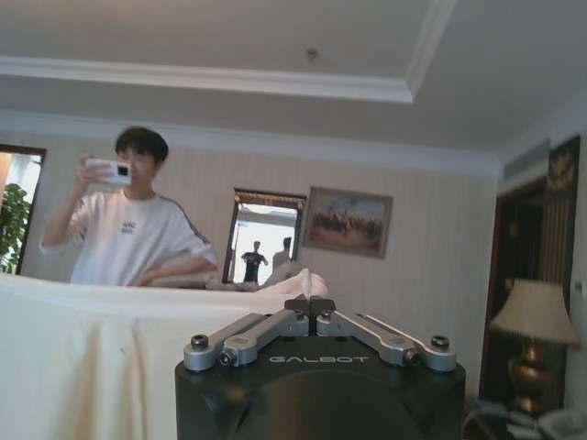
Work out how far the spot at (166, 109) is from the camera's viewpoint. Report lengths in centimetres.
Around 339.9 cm
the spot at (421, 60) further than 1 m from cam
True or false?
True
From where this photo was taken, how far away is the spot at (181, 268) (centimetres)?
Around 148.9 cm
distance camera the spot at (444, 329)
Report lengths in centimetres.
Around 325.9 cm
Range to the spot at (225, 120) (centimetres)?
Around 346.8 cm
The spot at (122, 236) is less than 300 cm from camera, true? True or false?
True
